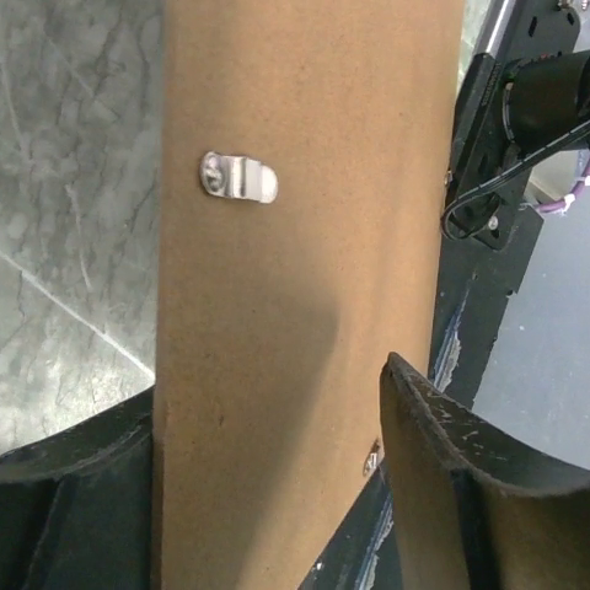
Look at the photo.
Only counting the approach direction, the brown backing board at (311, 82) is forward of the fingertip plane by 3.7 cm.
Measured at the fingertips, my distance to the small metal clip at (239, 177) is 6.7 cm.
